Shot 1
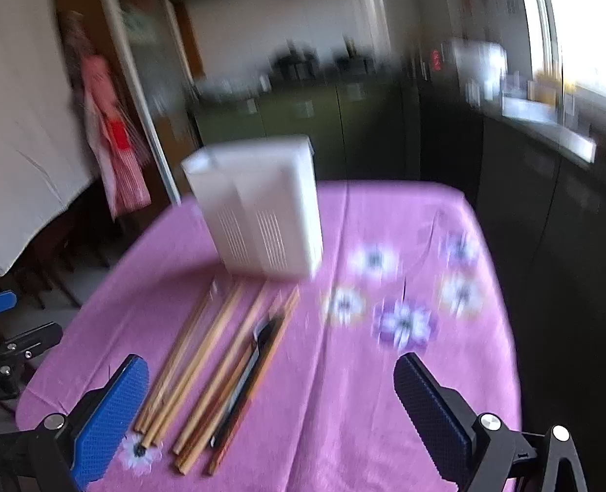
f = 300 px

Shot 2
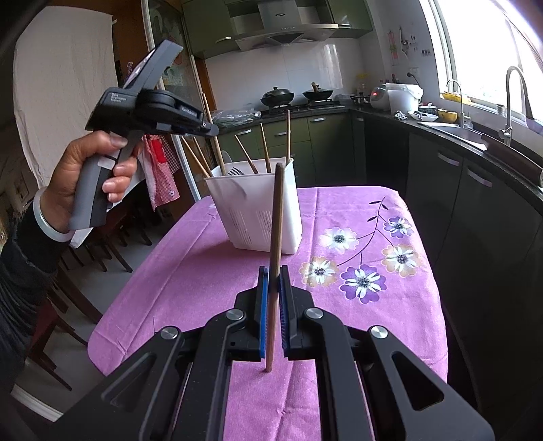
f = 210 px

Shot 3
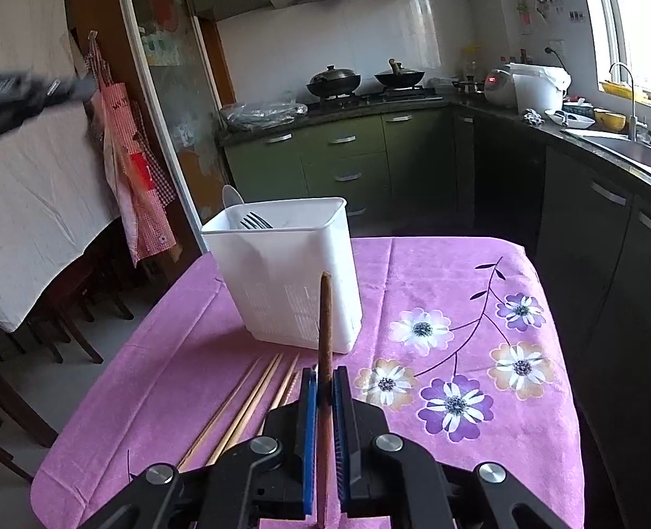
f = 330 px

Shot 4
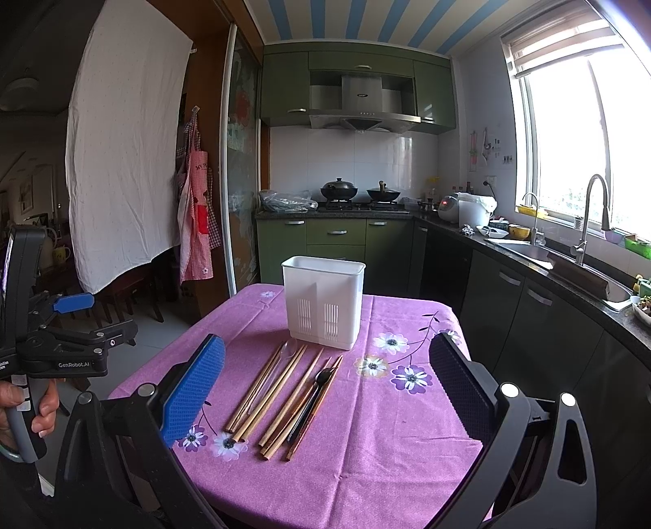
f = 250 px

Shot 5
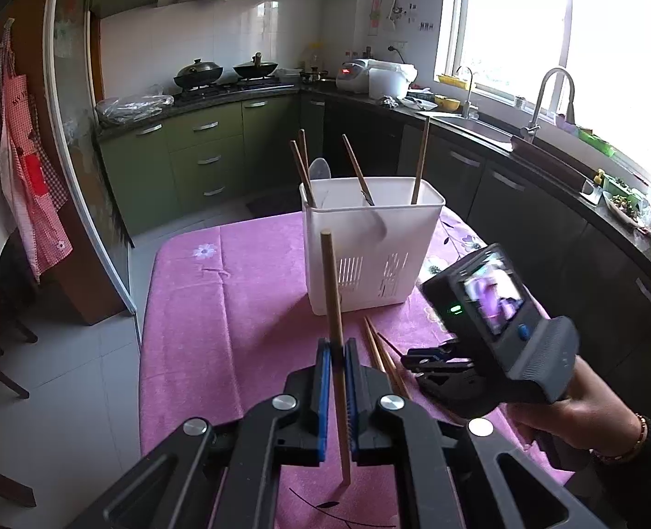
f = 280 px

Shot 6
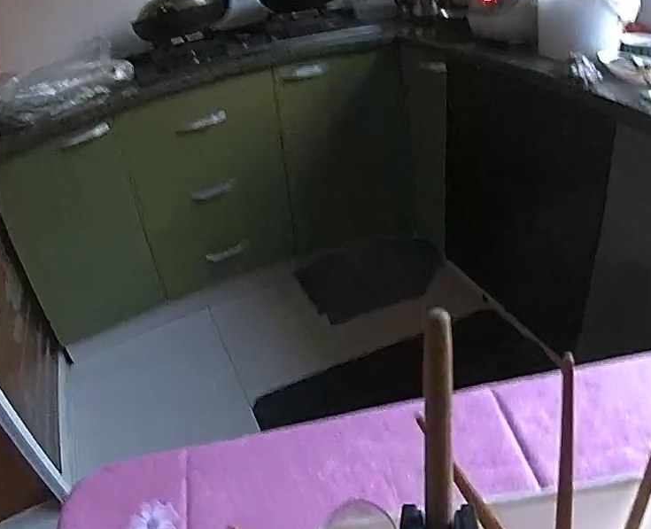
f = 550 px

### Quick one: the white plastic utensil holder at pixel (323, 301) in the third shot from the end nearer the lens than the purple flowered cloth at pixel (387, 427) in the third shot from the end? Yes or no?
No.

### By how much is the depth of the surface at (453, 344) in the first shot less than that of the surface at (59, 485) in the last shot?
36.4 inches.

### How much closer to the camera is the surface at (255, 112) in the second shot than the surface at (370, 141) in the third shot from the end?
19.5 inches.

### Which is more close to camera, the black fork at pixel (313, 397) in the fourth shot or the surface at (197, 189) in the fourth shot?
The black fork at pixel (313, 397) in the fourth shot.

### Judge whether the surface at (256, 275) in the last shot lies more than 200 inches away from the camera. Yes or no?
No.

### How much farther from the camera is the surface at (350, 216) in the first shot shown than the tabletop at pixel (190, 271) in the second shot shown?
4.0 inches.

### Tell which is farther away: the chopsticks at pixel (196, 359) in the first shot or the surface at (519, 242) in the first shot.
The surface at (519, 242) in the first shot.

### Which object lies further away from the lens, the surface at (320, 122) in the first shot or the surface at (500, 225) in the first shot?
The surface at (320, 122) in the first shot.

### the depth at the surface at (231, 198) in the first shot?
12.9 inches.

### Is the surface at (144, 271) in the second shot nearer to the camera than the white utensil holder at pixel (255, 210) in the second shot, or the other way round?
The white utensil holder at pixel (255, 210) in the second shot.

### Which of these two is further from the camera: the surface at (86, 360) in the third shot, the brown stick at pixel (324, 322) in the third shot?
The surface at (86, 360) in the third shot.

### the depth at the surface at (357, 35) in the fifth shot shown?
60.5 inches.

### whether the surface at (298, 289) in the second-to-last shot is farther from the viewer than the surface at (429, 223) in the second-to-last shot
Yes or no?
Yes.

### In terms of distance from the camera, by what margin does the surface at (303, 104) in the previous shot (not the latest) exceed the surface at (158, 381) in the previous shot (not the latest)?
52.7 inches.

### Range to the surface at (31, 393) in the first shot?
9.7 inches.

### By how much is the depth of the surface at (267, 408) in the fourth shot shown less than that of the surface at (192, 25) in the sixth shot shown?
49.1 inches.

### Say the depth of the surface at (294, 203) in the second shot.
12.9 inches.

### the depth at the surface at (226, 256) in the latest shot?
70.2 inches.

